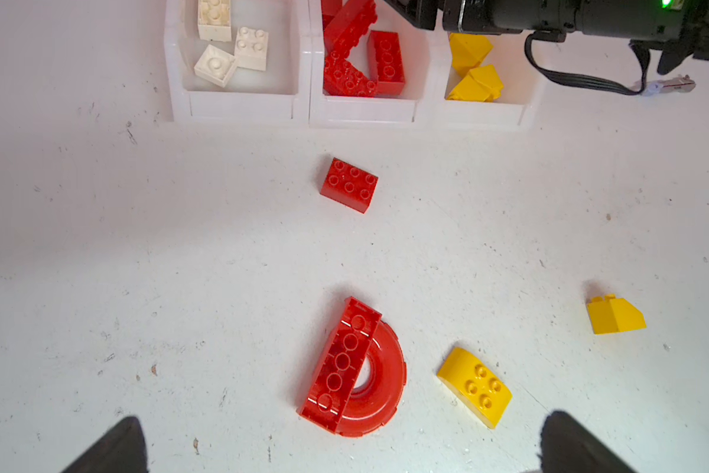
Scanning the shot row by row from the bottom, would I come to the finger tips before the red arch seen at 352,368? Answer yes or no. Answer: Yes.
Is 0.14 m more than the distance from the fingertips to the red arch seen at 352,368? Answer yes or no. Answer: No.
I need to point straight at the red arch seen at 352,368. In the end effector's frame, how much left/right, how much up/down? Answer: 0.012 m right, then 0.164 m down.
